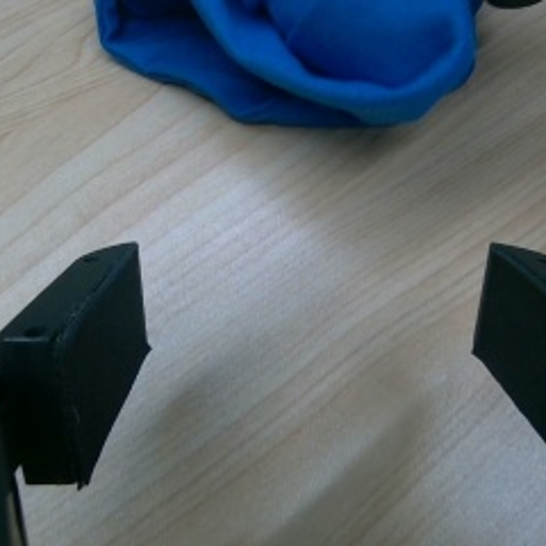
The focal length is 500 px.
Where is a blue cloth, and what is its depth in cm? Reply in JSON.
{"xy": [310, 62], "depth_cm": 14.3}
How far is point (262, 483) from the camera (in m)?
0.107
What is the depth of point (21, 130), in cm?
15.2
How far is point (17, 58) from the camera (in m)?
0.168
